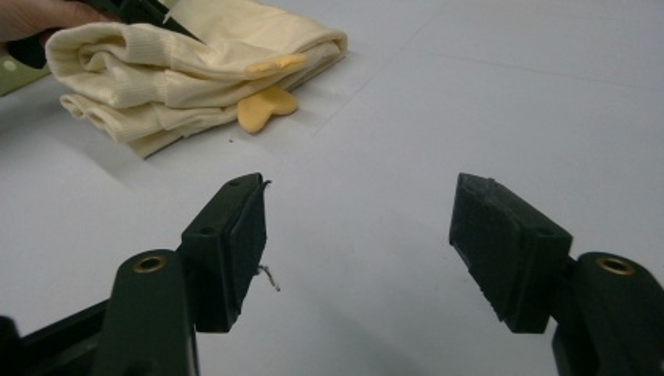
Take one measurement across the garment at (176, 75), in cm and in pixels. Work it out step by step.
Real span ≈ 22.8 cm
Endpoints: (62, 104), (343, 33)
Apparent span = √((343 - 62)² + (104 - 33)²) = 290 px
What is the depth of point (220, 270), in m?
0.071
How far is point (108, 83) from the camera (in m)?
0.234
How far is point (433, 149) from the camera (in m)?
0.221
